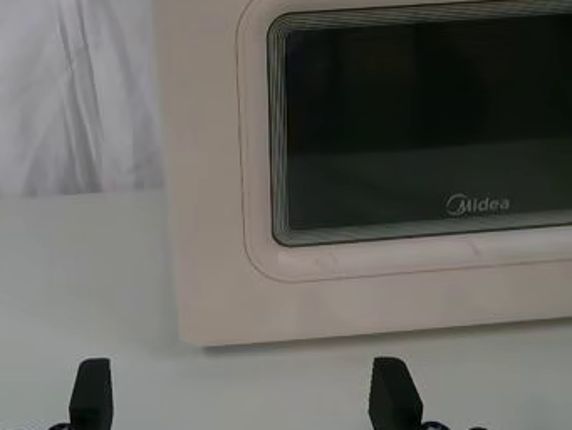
### Work out how far the point at (453, 175) is from the camera's viewpoint.
0.369 metres.

### Is the point at (524, 69) located more distant from the camera compared to the point at (176, 17)?
Yep.

### The point at (76, 304) vs the point at (499, 168), which is nearer the lens?
The point at (499, 168).

### What distance is the point at (61, 378) from the camera at?
0.389 metres.

### Length of the straight line joining the point at (453, 175) and the point at (244, 298)?
0.131 metres.

### How far is the point at (244, 298) from me, looking through this camera?
0.372 metres.

